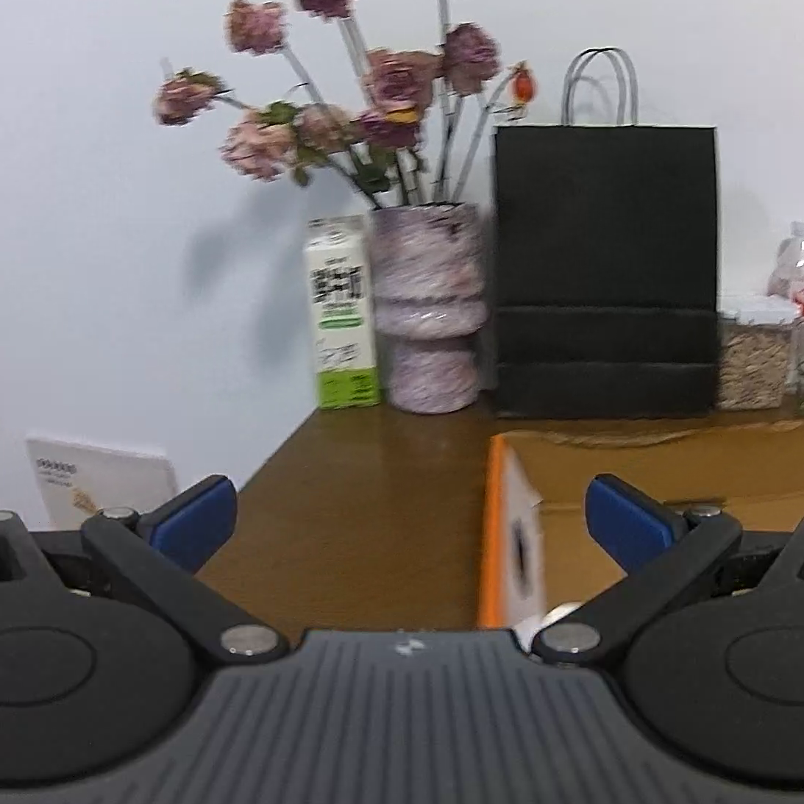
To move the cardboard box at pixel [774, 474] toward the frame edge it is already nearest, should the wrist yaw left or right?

left

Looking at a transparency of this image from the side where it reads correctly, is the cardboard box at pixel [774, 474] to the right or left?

right

